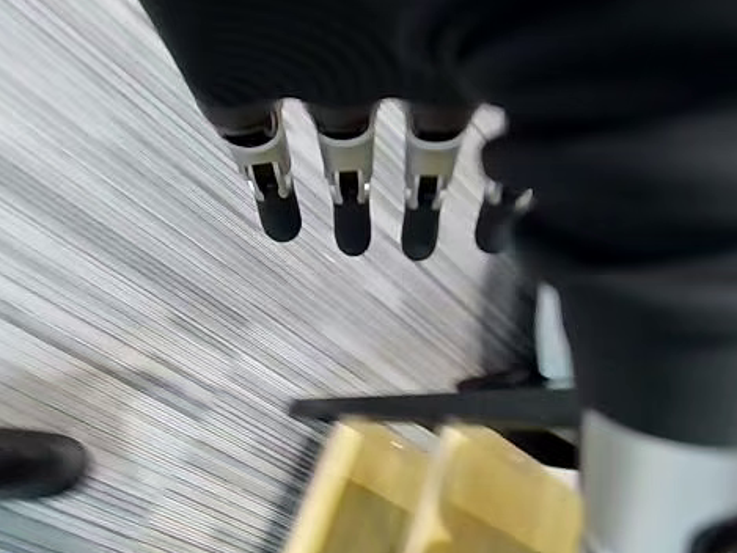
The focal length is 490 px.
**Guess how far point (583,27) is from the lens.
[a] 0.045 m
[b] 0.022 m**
a

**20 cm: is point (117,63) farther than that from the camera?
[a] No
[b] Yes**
b

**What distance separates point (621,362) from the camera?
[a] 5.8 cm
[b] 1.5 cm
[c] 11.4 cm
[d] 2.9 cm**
a

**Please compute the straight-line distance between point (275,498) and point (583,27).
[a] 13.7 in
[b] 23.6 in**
b

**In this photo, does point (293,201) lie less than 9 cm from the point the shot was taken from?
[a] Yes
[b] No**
b

